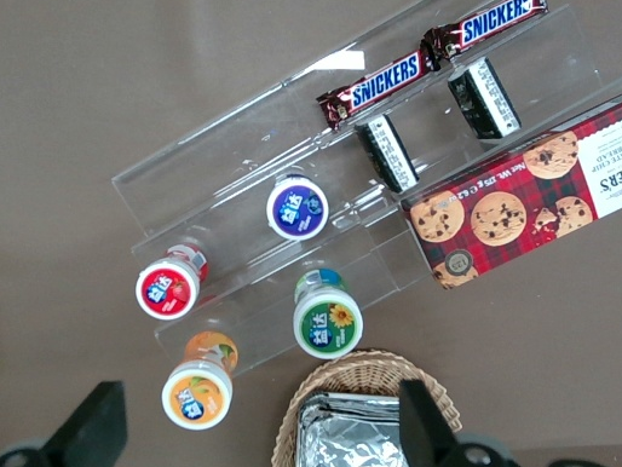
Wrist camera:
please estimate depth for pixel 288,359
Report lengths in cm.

~61.3 cm

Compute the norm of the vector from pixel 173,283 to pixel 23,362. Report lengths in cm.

~32.9 cm

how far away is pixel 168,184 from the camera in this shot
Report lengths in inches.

~22.0 in

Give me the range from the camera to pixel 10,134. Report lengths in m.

~0.542 m

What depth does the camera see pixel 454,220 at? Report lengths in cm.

~40.2 cm

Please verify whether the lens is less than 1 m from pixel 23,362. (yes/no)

yes

